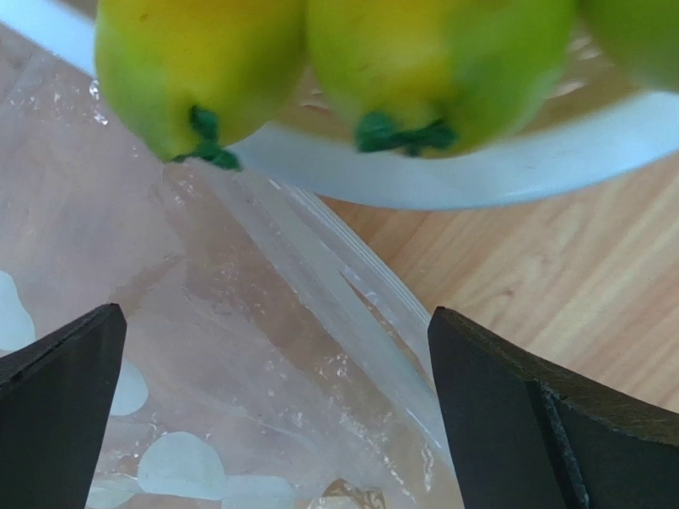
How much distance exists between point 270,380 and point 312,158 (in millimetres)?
132

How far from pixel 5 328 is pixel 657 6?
230 mm

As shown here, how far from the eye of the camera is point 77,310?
0.205 metres

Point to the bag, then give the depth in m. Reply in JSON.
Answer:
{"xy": [35, 300], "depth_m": 0.205}

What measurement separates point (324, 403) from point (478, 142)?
0.559ft

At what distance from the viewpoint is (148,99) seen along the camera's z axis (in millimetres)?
56

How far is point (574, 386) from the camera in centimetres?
9.9

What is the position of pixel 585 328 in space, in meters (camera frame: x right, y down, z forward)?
(0.079, 0.024, 0.187)

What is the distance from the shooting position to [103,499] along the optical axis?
219 millimetres

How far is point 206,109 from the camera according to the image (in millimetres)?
56

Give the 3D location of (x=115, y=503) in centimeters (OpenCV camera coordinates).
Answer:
(-9.4, 10.4, 21.9)

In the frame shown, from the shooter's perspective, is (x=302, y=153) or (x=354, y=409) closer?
(x=302, y=153)

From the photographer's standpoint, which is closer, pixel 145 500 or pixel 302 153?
pixel 302 153

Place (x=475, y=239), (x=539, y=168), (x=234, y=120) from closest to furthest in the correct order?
(x=234, y=120)
(x=539, y=168)
(x=475, y=239)

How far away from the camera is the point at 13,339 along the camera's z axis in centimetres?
20.6

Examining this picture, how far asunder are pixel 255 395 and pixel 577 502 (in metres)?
0.144

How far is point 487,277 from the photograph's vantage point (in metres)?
0.187

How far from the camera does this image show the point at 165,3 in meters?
0.059

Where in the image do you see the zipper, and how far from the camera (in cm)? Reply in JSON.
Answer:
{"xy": [355, 302], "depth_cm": 19.5}
